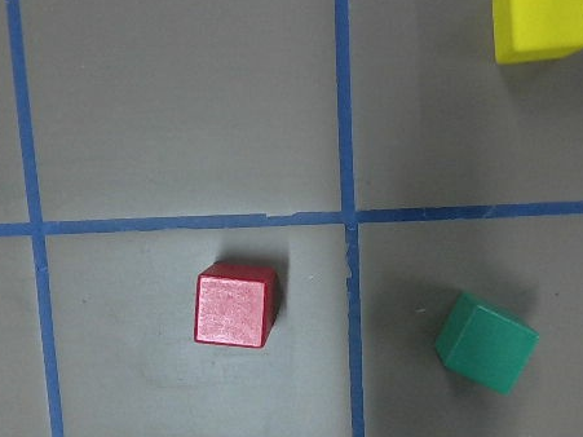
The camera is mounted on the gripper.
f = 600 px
The z-distance from the camera to the point at (420, 356) is 43 cm.
Going straight from the point at (420, 356) to the point at (339, 117) covers 18 cm.
The scene depth at the point at (339, 117) is 41 cm.
Measured from the camera, the point at (385, 397) is 44 cm away.
The point at (82, 129) appears at a camera distance of 43 cm.
Along the camera's viewing axis, the point at (149, 92) is 42 cm out.
